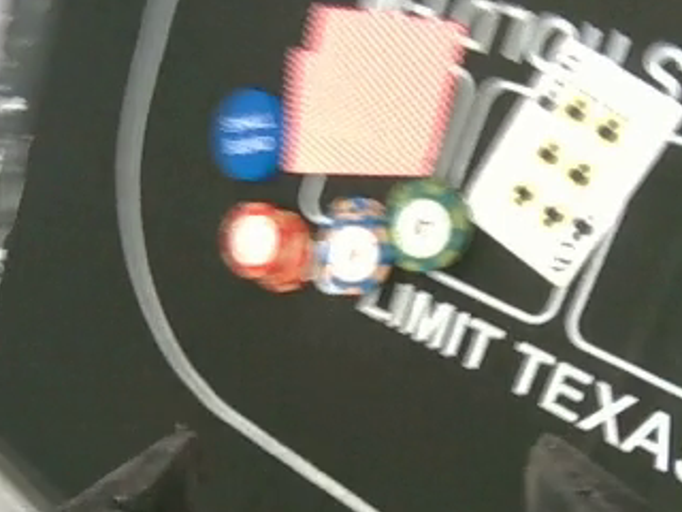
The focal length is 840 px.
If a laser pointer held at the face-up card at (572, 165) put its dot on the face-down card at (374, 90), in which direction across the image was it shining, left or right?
Left.

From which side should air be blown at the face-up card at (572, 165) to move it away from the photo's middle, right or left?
Left.

